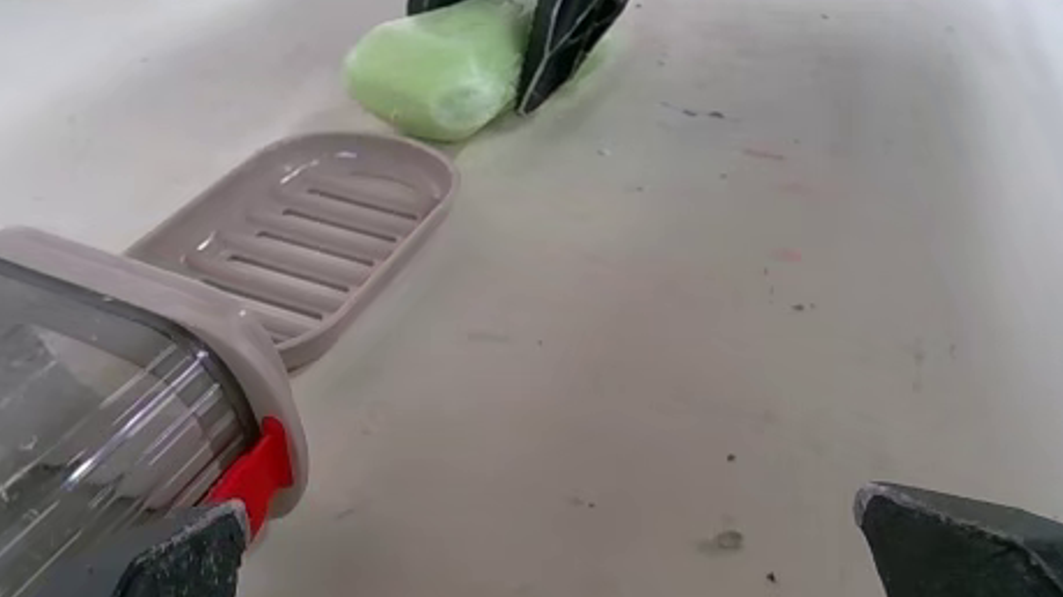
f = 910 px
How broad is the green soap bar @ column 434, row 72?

53 millimetres

